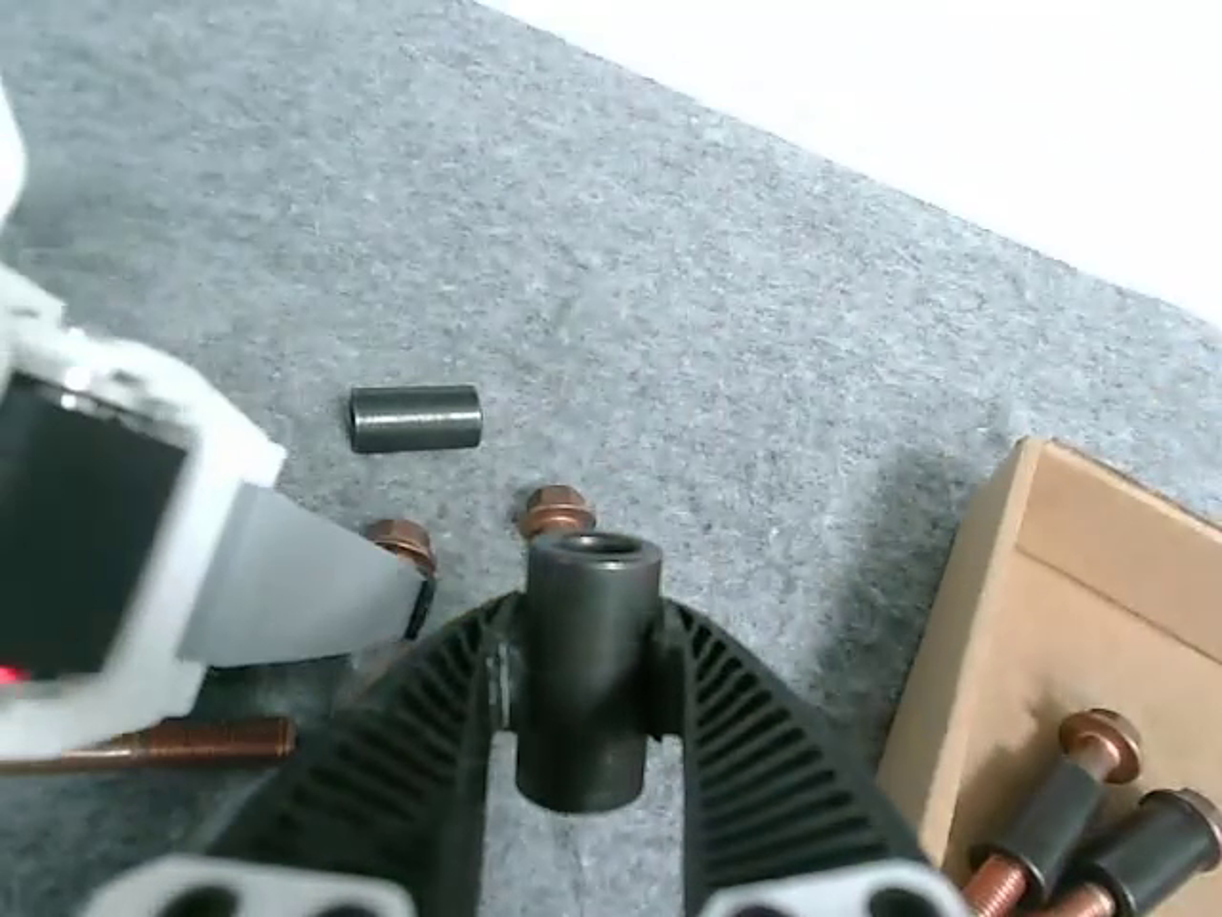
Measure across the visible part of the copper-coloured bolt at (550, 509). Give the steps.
Physical size ≈ 1.8 cm
Edge pixels: (520, 515), (587, 503)
Size in pixels = sqrt((587 - 520)^2 + (515 - 503)^2) = 68 px
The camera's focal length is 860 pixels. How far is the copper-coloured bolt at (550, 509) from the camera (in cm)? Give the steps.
Distance = focal length * physical size / size in pixels = 860 * 1.8 / 68 = 22.8 cm
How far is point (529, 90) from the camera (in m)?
0.392
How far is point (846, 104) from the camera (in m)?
0.409
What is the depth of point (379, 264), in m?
0.288
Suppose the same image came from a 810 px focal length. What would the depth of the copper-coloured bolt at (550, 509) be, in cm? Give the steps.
Distance = focal length * physical size / size in pixels = 810 * 1.8 / 68 = 21.4 cm
